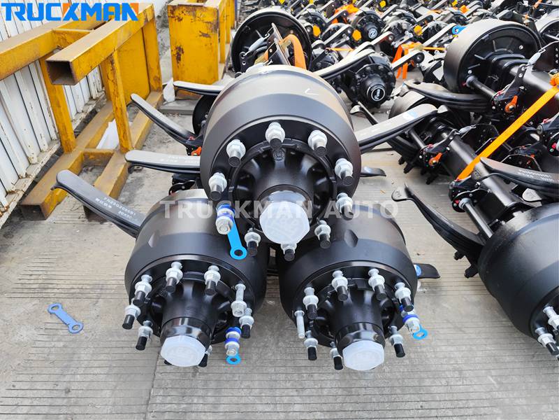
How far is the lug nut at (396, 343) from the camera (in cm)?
117.8
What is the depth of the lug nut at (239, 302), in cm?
106.3
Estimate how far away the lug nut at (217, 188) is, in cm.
92.4
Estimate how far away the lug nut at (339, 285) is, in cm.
103.6
